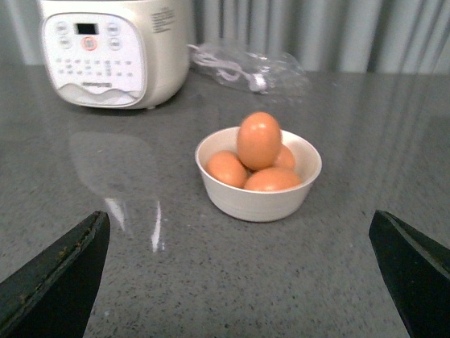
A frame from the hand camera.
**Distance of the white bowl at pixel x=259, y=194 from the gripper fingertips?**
6.6 inches

